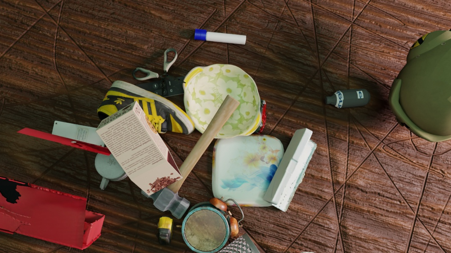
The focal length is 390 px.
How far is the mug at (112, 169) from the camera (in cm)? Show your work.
Edges: (98, 153), (113, 181)
True size parallel to the image plane ≈ 7.7 cm
Size in the image = √((113 − 98)² + (181 − 153)²) = 32 px
Distance = focal length × true size ÷ size in the image = 390 × 7.7 ÷ 32 = 93.8 cm
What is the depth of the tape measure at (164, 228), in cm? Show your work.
Edges: (166, 216), (162, 243)
True size parallel to the image plane ≈ 6.8 cm
Size in the image = √((166 − 162)² + (243 − 216)²) = 27 px
Distance = focal length × true size ÷ size in the image = 390 × 6.8 ÷ 27 = 98.2 cm
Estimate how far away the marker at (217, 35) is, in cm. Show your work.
Edges: (194, 34), (246, 39)
True size parallel to the image plane ≈ 13.7 cm
Size in the image = √((246 − 194)² + (39 − 34)²) = 52 px
Distance = focal length × true size ÷ size in the image = 390 × 13.7 ÷ 52 = 102.8 cm
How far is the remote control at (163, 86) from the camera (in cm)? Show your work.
Edges: (136, 84), (182, 84)
True size parallel to the image plane ≈ 12.1 cm
Size in the image = 182 − 136 = 46 px
Distance = focal length × true size ÷ size in the image = 390 × 12.1 ÷ 46 = 102.6 cm
